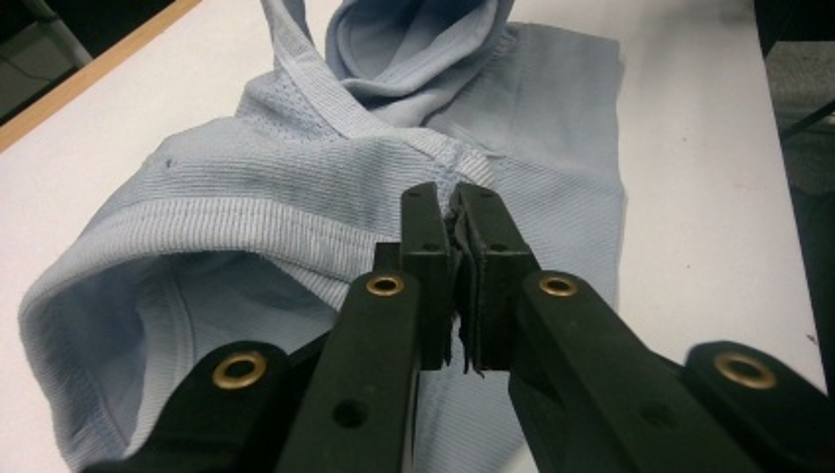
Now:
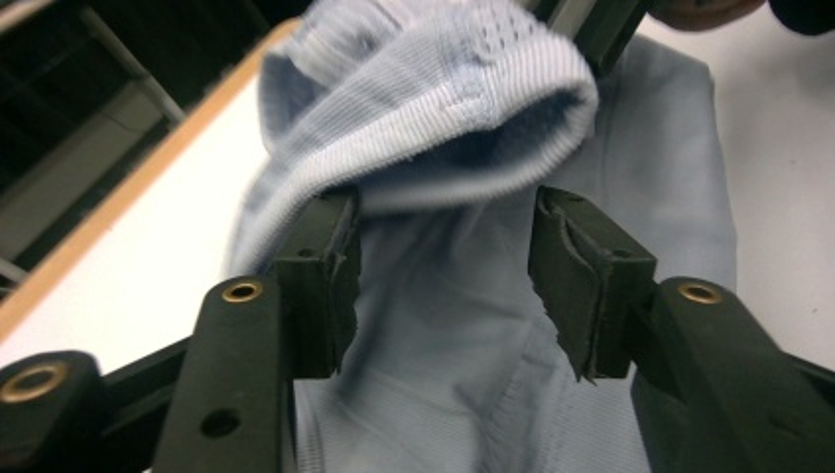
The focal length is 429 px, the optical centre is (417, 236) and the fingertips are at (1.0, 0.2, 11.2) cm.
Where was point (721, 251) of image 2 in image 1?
[610, 203]
